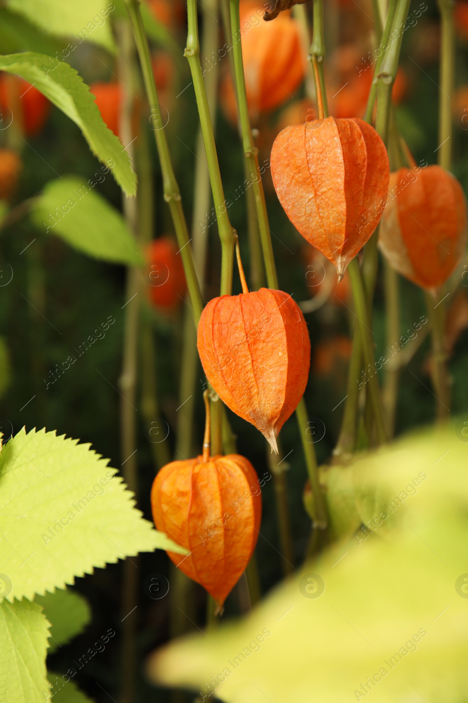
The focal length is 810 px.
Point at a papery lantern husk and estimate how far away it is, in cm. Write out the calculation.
Pixel: (256, 356)
Edge pixels: (242, 294), (277, 450)
Span in the image = √((277 − 242)² + (450 − 294)²) = 160 px
Physical span ≈ 5.3 cm
Distance from the camera = focal length × physical span / span in the image = 810 × 5.3 / 160 = 26.8 cm
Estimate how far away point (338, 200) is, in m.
0.270
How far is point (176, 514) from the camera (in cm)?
28.5
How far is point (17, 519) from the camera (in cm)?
27.1
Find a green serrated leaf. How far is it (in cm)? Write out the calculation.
Pixel: (85, 221)
Edge pixels: (42, 191), (143, 262)
Span in the image = √((143 − 42)² + (262 − 191)²) = 123 px
Physical span ≈ 6.6 cm
Distance from the camera = focal length × physical span / span in the image = 810 × 6.6 / 123 = 43.5 cm
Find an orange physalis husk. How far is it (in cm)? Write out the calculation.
Pixel: (210, 517)
Edge pixels: (207, 422), (221, 611)
Span in the image = √((221 − 207)² + (611 − 422)²) = 190 px
Physical span ≈ 6.7 cm
Distance from the camera = focal length × physical span / span in the image = 810 × 6.7 / 190 = 28.6 cm
